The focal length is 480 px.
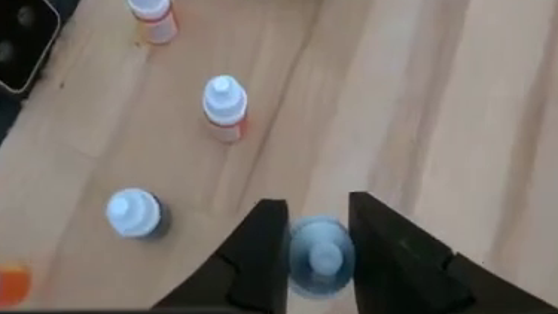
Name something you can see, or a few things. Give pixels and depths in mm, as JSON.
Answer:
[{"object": "food coloring bottle", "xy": [319, 252], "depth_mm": 98}]

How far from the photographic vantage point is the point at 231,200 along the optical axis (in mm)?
215

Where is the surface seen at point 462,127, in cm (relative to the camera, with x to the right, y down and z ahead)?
(8.6, -1.4, 22.7)

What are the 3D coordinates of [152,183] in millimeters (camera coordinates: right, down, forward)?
(-56, 12, 215)

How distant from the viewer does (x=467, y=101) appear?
0.23 meters

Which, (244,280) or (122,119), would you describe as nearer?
(244,280)

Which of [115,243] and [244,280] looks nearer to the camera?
[244,280]

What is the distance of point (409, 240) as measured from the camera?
0.08m

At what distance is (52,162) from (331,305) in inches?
5.41

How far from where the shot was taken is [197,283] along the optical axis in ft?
0.22

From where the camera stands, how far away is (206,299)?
0.06 m

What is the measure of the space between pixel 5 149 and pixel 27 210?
1.21 inches

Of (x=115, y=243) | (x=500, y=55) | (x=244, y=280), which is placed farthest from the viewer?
(x=500, y=55)

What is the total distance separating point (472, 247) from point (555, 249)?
0.04 meters

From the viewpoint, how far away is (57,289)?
0.20 m

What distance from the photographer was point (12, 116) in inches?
8.59

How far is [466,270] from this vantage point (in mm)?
70

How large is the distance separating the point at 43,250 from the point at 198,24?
125 millimetres
